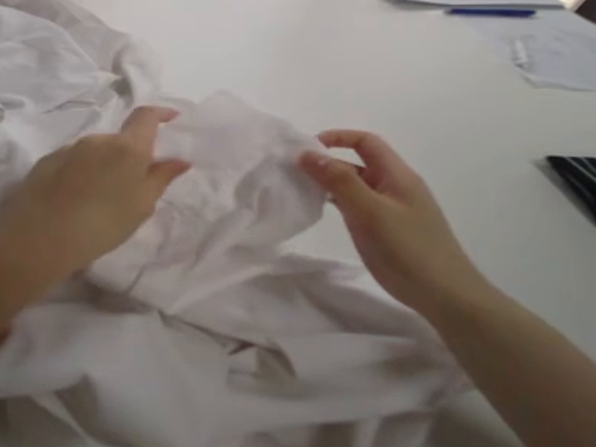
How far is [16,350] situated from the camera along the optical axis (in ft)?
0.70

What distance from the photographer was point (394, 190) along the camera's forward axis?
0.31 meters

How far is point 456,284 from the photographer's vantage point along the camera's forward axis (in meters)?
0.30

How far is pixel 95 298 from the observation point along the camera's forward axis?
0.969ft

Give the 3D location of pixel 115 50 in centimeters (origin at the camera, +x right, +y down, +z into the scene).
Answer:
(-21.3, -27.8, 53.9)

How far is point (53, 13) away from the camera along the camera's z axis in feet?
1.68

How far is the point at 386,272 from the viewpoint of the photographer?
0.32 meters

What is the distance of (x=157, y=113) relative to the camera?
26.1 centimetres

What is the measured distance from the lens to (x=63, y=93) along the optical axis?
0.44 m

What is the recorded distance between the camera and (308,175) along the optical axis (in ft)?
0.99
